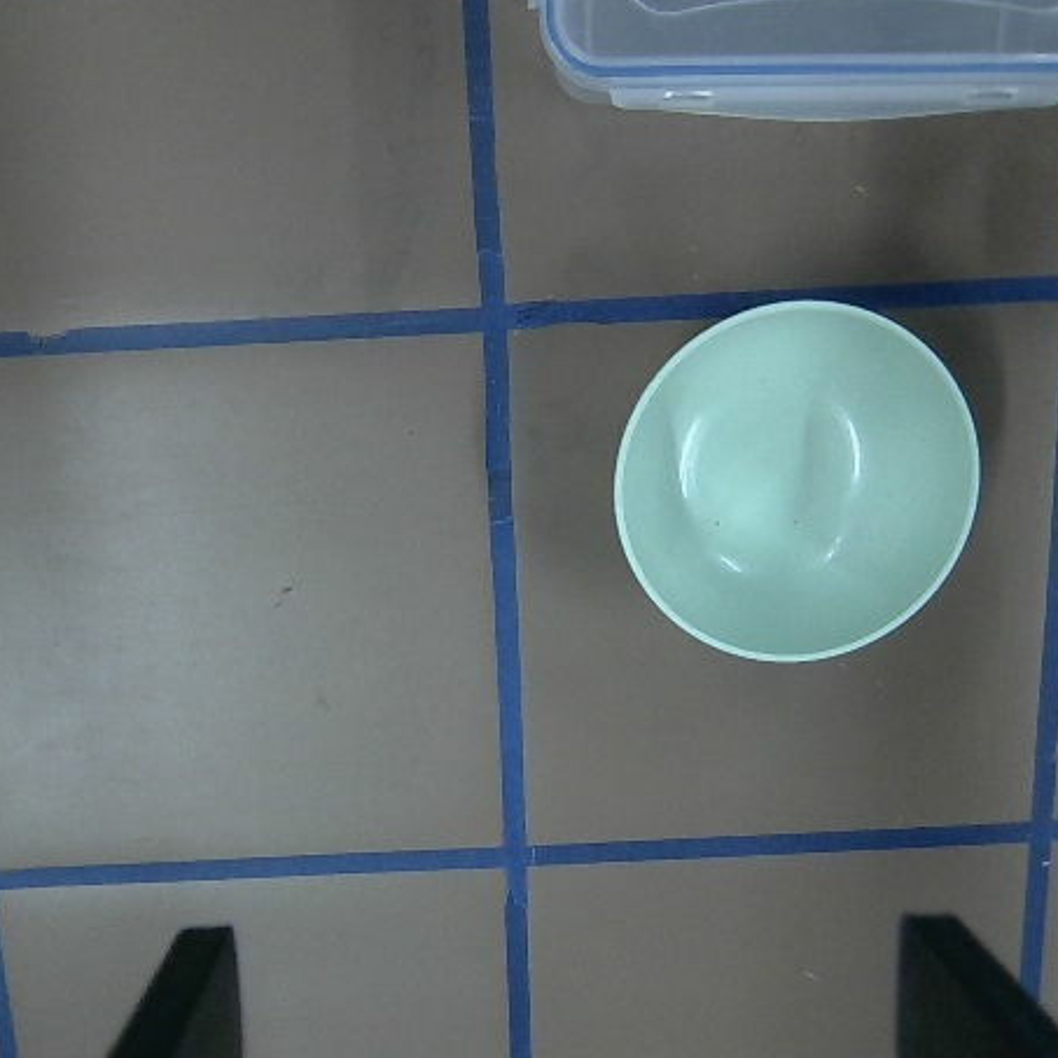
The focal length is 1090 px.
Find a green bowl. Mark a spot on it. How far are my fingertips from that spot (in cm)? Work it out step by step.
Where the fingertips would meet: at (561, 944), depth ≈ 16.0 cm
Green bowl: at (799, 454), depth ≈ 44.8 cm
Ahead = object depth - fingertip depth = 44.8 - 16.0 = 28.8 cm
Right of the fingertips ≈ 12.0 cm
Down from the fingertips ≈ -9.9 cm
Straight-line distance = sqrt(ahead^2 + right^2 + down^2) = sqrt(28.8^2 + 12.0^2 + (-9.9)^2) = 32.7 cm
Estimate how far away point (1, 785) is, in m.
0.485
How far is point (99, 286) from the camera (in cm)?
43.9
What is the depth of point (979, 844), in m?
0.491
